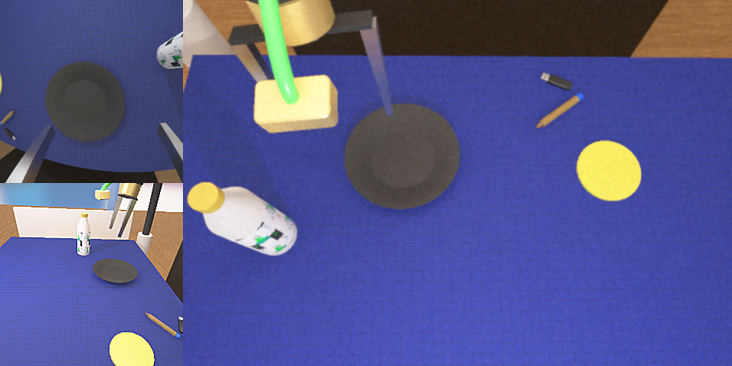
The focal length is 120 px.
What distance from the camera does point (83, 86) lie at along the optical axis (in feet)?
0.859

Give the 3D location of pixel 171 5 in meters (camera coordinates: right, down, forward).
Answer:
(0.190, -0.213, 0.200)

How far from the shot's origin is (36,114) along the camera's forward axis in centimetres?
29.9

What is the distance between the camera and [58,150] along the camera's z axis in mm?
304

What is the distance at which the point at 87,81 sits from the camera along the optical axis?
0.259m

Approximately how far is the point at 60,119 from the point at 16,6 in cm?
37.5

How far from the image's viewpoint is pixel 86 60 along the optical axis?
0.257 meters

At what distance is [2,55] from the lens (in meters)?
0.302

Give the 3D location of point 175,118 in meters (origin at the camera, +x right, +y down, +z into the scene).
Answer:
(0.197, 0.066, 0.236)

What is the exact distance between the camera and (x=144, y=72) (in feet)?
0.781

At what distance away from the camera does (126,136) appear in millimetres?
264

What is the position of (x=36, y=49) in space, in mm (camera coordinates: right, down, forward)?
(-141, -103, 277)

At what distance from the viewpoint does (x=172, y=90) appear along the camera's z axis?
231 millimetres
